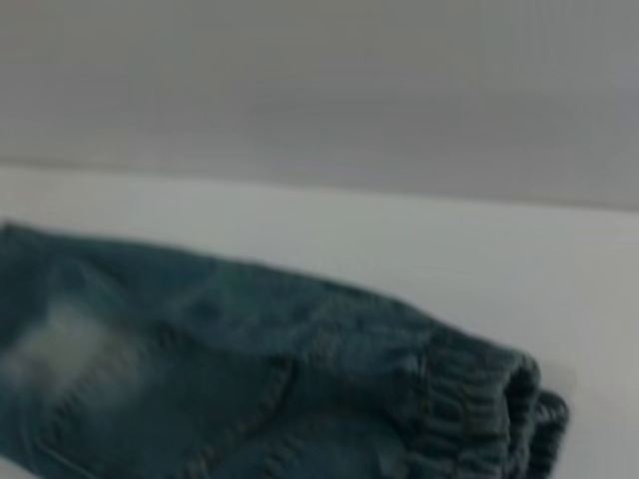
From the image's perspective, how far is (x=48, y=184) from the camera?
0.607 meters

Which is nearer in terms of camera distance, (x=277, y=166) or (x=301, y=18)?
(x=301, y=18)

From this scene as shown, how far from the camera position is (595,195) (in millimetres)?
365

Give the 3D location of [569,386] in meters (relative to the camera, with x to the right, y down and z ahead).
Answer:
(0.123, 0.074, 0.309)

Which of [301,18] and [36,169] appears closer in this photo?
[301,18]

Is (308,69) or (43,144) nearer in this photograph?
(308,69)

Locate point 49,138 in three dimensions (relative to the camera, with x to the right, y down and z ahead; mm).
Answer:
(-267, -99, 589)

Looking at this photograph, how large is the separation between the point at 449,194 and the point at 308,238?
0.345ft

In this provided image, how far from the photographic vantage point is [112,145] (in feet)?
1.813

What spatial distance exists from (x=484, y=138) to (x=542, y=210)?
0.065 meters

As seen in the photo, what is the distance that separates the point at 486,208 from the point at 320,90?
5.24 inches

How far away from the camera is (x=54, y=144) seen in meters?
0.595

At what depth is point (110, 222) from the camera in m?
0.534

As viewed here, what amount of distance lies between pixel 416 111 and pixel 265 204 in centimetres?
16.5

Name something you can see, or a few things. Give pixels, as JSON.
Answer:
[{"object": "ruched waist", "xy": [488, 409]}, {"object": "shorts", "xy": [199, 378]}]

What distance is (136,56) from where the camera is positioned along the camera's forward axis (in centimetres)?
41.9

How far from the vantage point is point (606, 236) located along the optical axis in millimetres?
356

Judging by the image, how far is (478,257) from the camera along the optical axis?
1.236 ft
